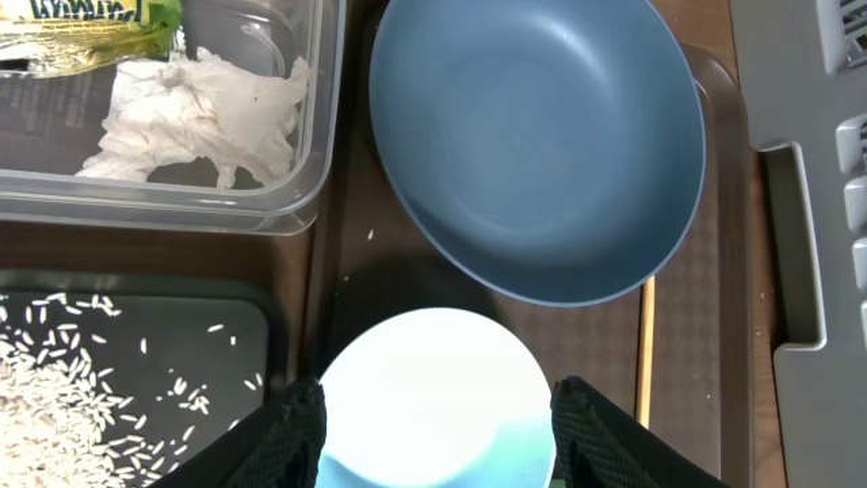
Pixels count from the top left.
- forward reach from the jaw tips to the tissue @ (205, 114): 11 cm.
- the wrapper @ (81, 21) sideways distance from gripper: Left by 15 cm.
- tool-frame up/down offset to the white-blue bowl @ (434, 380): Down by 10 cm.
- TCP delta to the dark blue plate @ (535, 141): Right by 6 cm / up by 1 cm / forward by 21 cm.
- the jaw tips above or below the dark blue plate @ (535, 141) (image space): Below.
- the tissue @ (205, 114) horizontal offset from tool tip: Left by 9 cm.
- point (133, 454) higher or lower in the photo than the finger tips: Lower.
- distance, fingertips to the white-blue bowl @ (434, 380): 15 cm.
